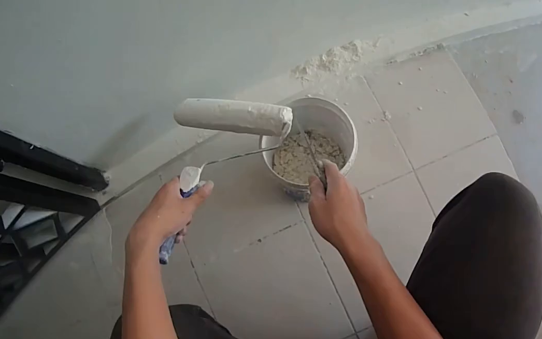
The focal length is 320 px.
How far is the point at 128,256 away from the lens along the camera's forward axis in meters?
0.380

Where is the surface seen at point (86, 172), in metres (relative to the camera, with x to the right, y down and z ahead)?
(-0.464, -0.008, 0.706)

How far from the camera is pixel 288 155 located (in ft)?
2.499

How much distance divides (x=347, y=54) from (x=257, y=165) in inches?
15.00

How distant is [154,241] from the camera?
387 millimetres

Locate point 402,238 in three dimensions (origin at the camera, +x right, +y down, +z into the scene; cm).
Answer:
(30.4, 15.5, 68.1)

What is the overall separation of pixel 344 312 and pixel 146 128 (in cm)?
66.3

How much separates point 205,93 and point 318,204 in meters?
0.486

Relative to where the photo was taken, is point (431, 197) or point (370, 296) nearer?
point (370, 296)

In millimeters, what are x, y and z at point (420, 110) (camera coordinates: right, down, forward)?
(386, -167, 769)

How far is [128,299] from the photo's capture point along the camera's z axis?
0.344m

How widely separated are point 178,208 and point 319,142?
0.429 m

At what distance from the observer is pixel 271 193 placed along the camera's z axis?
0.775 metres

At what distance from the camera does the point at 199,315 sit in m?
0.443

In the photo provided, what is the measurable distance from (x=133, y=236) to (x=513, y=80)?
112.1cm

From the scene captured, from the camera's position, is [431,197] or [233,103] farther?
[431,197]

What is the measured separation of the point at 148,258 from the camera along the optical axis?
0.368 m

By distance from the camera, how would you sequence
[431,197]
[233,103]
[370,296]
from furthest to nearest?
[431,197], [233,103], [370,296]

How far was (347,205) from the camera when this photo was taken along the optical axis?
39.9 cm

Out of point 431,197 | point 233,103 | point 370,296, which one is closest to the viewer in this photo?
point 370,296

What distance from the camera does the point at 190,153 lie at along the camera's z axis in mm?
793

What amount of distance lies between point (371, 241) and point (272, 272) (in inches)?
15.25
